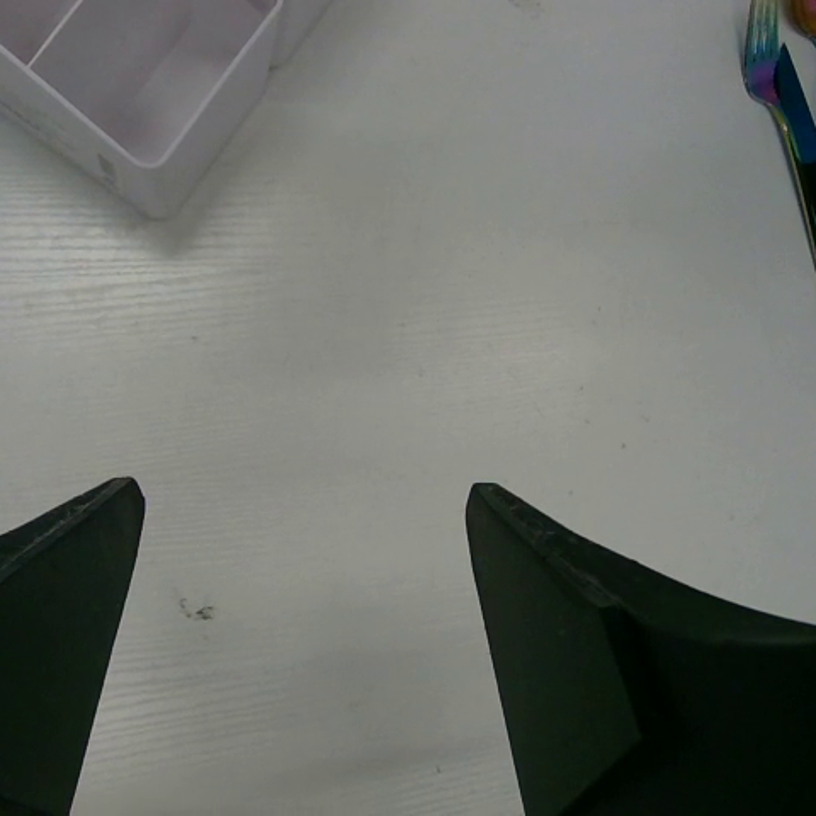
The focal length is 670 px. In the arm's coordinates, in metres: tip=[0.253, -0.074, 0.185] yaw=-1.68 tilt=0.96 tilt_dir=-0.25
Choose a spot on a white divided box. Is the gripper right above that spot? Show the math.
White divided box: at (136, 89)
Where the gripper would land: (247, 474)
Error right in the picture ≈ -0.056 m
Error up in the picture ≈ 0.177 m
Picture right, in the arm's axes = (cos(yaw), sin(yaw)) = (cos(-1.68), sin(-1.68)) = (-0.109, -0.994)
Picture up, in the arm's axes = (-sin(yaw), cos(yaw)) = (0.994, -0.109)
Move = error right × picture right + error up × picture up = -0.056 × (-0.109, -0.994) + 0.177 × (0.994, -0.109) = (0.182, 0.036) m
Target = tip + move = (0.253, -0.074) + (0.182, 0.036) = (0.435, -0.038) m
Distance to move = √(0.182² + 0.036²) = 0.186 m
Lined up (within 0.02 m)? 0.186 ≥ 0.02, so no
